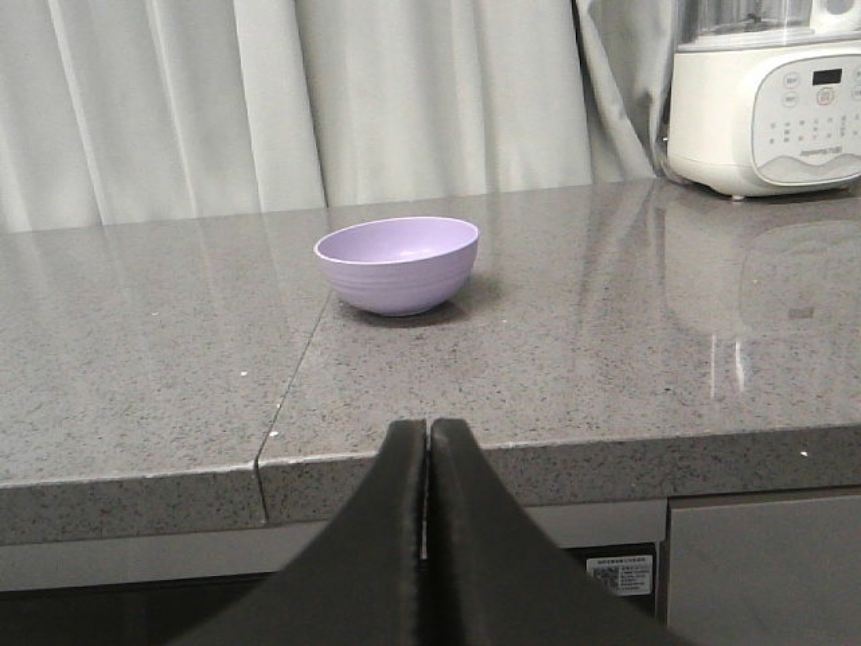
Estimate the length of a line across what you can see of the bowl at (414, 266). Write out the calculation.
Real span ~ 11.5 cm
Endpoints: (320, 266), (471, 266)
Span in pixels = 471 - 320 = 151 px
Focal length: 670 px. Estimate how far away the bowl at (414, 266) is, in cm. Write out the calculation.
Depth = focal length * real span / span in pixels = 670 * 11.5 / 151 = 51.0 cm
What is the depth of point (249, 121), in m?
0.92
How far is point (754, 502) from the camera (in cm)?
37.6
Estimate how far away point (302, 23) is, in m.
0.89
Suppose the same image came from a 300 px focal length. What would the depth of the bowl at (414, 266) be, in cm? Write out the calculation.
Depth = focal length * real span / span in pixels = 300 * 11.5 / 151 = 22.8 cm
